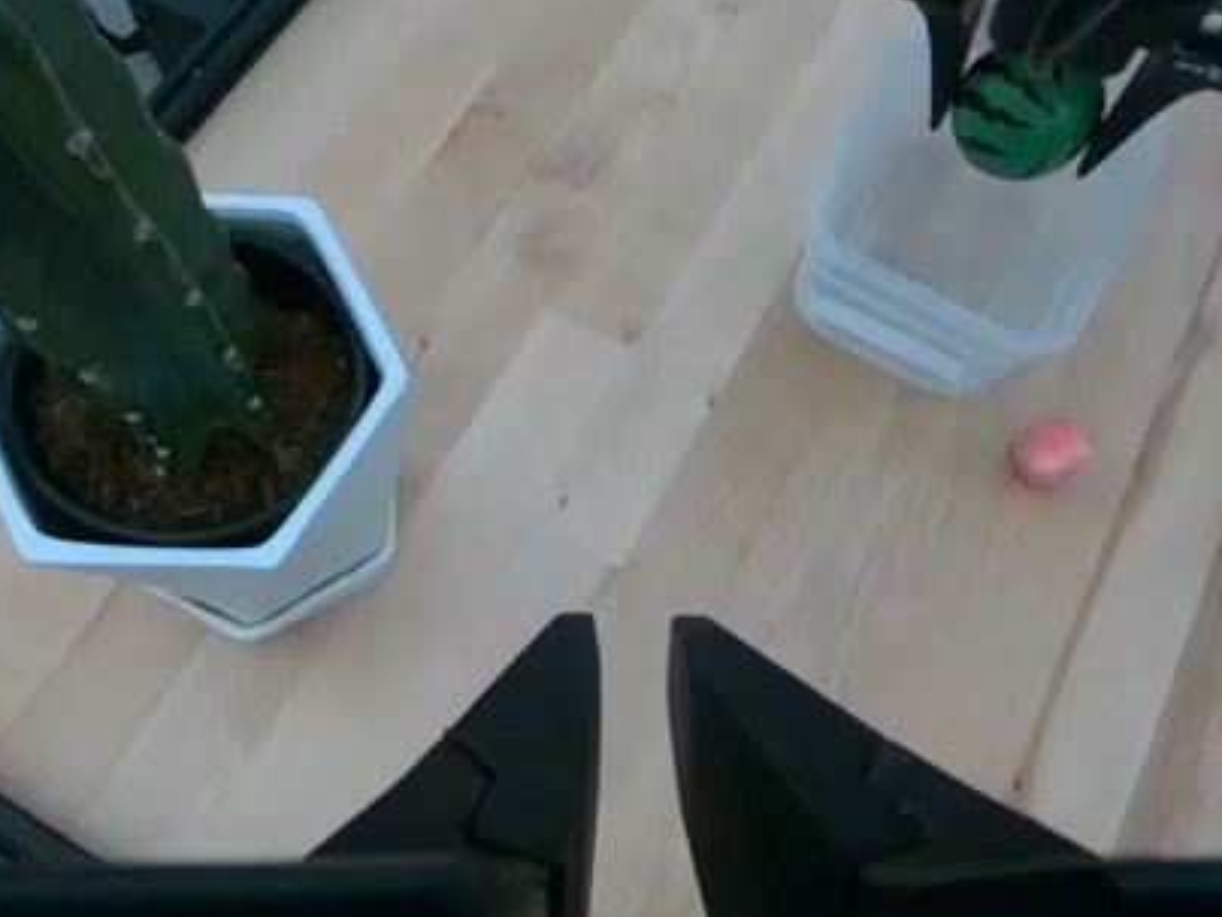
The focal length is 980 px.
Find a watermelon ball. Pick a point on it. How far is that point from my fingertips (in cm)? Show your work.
Where the fingertips would meet: pixel (642, 668), depth: about 11.0 cm
Watermelon ball: pixel (1023, 110), depth: about 39.9 cm
Forward = object depth - fingertip depth = 39.9 - 11.0 = 28.9 cm
Right of the fingertips: about 18.4 cm
Down from the fingertips: about -17.8 cm
Total distance = sqrt(forward^2 + right^2 + down^2) = sqrt(28.9^2 + 18.4^2 + (-17.8)^2) = 38.6 cm
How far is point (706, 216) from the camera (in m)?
0.491
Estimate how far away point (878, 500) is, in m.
0.447
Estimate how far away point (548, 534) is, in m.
0.436
